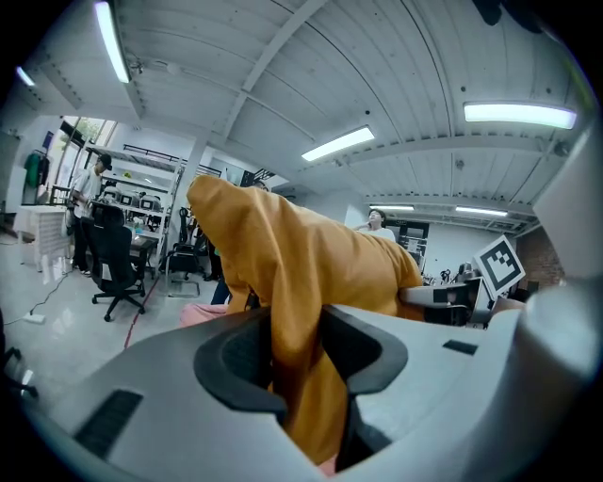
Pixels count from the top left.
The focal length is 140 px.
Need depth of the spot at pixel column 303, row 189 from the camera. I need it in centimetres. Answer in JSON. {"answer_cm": 482.7}
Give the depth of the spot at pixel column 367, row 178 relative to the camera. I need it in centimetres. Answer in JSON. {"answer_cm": 309.4}
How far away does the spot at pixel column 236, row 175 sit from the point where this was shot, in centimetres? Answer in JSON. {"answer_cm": 676.3}
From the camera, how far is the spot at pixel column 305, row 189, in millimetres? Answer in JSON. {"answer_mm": 4792}
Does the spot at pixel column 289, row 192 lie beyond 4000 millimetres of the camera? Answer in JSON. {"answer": true}
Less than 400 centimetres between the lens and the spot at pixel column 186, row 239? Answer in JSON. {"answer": true}
